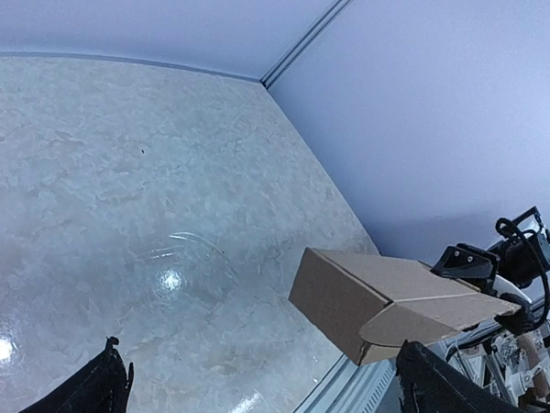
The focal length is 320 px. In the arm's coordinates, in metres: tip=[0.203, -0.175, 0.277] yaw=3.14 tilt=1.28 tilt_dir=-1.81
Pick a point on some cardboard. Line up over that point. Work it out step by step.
Cardboard: at (371, 304)
Going straight down, the gripper lands at: (94, 406)
Gap right in the picture ≈ 0.107 m
Gap up in the picture ≈ 0.057 m
Picture right, in the arm's axes = (cos(yaw), sin(yaw)) = (cos(3.14), sin(3.14)) = (-1.000, 0.002)
Picture up, in the arm's axes = (-sin(yaw), cos(yaw)) = (-0.002, -1.000)
Move = gap right × picture right + gap up × picture up = 0.107 × (-1.000, 0.002) + 0.057 × (-0.002, -1.000) = (-0.107, -0.057) m
Target = tip + move = (0.203, -0.175) + (-0.107, -0.057) = (0.096, -0.232) m
Length of the move = √((-0.107)² + (-0.057)²) = 0.121 m
Already lined up (within 0.02 m)? 0.121 ≥ 0.02, so no
